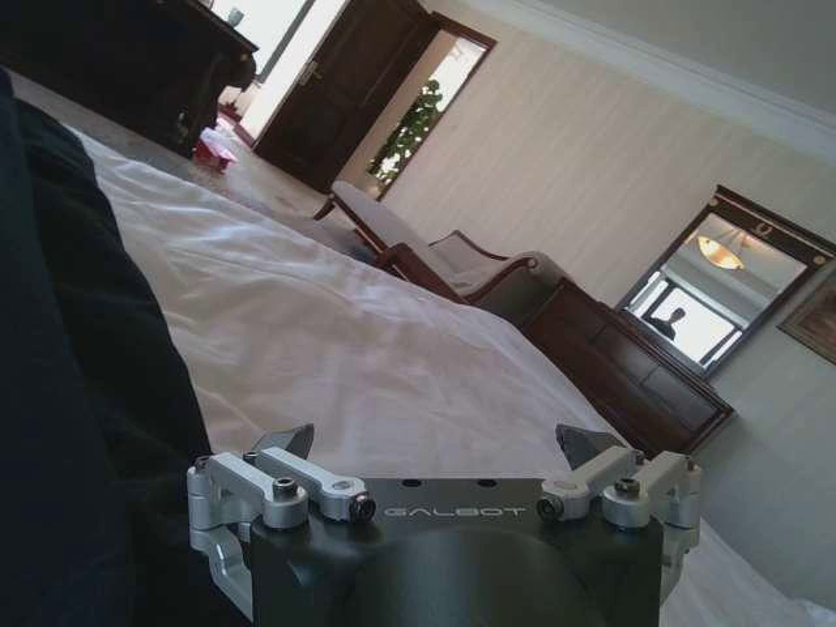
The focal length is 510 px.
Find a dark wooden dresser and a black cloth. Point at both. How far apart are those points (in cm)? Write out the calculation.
Dark wooden dresser: at (662, 408), depth: about 265.6 cm
Black cloth: at (126, 431), depth: about 27.3 cm
Offset in the image plane: about 152.1 cm
Depth offset = 265.6 - 27.3 = 238.3 cm
Total distance = sqrt(offset in the image plane^2 + depth offset^2) = sqrt(152.1^2 + 238.3^2) = 282.7 cm
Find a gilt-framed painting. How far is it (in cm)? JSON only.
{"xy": [811, 323], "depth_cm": 274.7}
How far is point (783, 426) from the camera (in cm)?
273.7
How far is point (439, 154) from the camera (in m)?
4.528
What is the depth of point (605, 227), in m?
3.532
